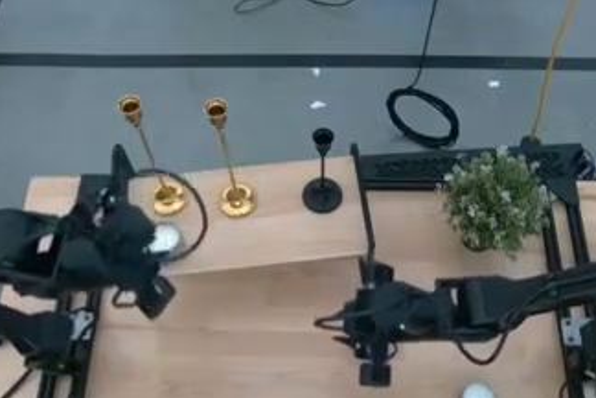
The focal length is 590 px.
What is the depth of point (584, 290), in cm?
68.3
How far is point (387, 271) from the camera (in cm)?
86.8
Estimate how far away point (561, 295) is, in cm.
69.4
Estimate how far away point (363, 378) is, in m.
0.813
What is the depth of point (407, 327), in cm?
72.4
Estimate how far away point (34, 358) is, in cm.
91.3
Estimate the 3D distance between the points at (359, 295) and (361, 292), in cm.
0.6
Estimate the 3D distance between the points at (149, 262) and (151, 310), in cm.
6.5
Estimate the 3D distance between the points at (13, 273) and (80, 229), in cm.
17.3
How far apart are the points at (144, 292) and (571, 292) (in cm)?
52.0
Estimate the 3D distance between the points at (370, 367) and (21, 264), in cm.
45.7
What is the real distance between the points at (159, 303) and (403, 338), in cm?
32.7
